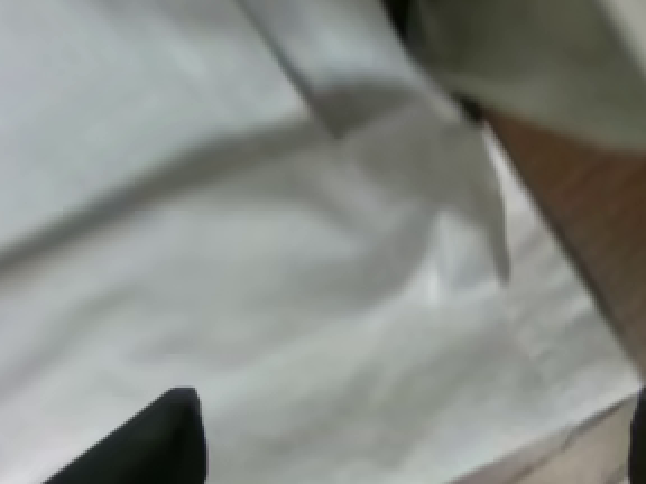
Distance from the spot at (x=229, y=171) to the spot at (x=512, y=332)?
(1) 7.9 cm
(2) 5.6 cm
1

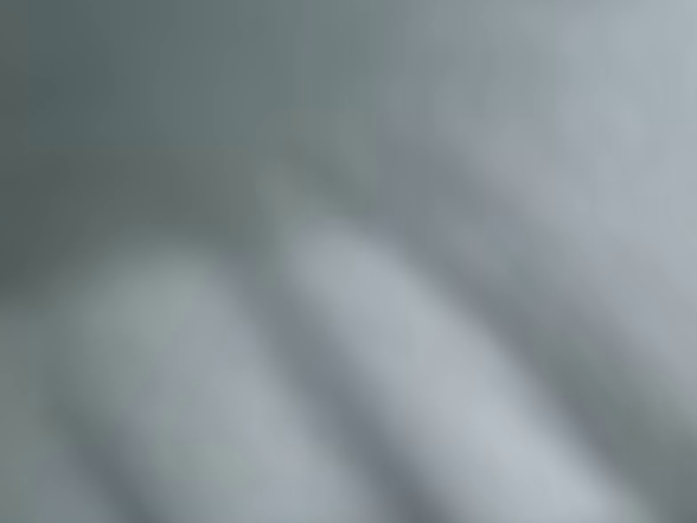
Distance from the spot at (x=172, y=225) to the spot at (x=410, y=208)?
1.4 cm

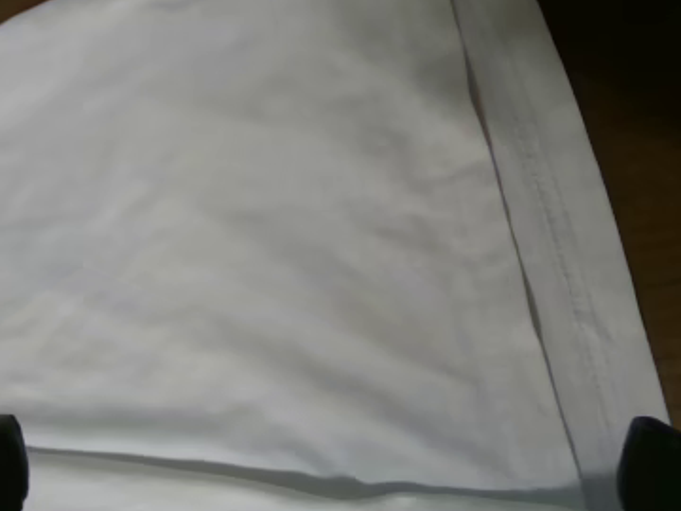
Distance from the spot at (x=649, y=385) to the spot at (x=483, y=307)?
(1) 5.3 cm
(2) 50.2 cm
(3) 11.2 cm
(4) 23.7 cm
1

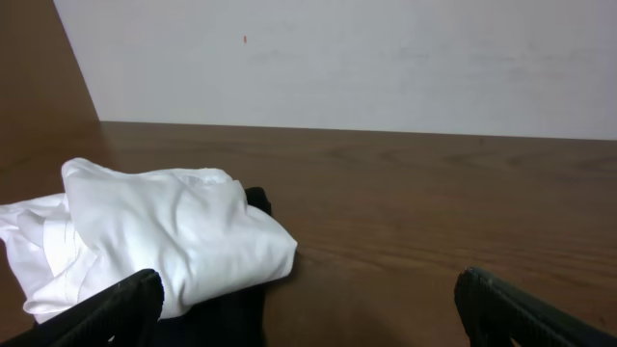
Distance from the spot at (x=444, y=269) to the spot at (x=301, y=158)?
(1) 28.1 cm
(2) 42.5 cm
1

